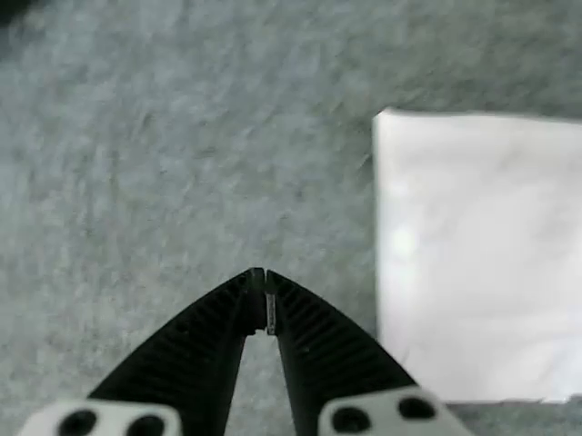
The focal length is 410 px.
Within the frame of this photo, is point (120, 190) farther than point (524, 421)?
No

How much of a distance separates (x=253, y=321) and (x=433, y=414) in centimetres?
5.5

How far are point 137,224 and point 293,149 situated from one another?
0.084 m

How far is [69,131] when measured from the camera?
0.627 feet

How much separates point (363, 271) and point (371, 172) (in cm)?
5.1

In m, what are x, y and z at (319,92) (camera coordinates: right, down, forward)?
(0.018, -0.056, 0.190)

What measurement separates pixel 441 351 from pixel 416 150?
112mm

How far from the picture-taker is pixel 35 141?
192 mm

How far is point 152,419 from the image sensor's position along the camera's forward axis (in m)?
0.073

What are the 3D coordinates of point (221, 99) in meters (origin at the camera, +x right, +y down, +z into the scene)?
(-0.027, -0.052, 0.189)

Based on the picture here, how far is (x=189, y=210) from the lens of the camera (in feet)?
0.662

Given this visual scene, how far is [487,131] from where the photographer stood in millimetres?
193

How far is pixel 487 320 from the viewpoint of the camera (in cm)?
22.0

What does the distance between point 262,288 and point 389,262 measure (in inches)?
4.35

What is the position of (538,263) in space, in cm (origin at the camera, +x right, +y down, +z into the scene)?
(13.2, 2.5, 21.1)

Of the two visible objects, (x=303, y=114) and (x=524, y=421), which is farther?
(x=524, y=421)

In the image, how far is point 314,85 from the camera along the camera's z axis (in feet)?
0.620

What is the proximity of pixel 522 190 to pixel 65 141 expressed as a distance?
0.714 ft

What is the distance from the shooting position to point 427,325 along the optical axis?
221 mm

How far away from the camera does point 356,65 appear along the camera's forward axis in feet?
0.611
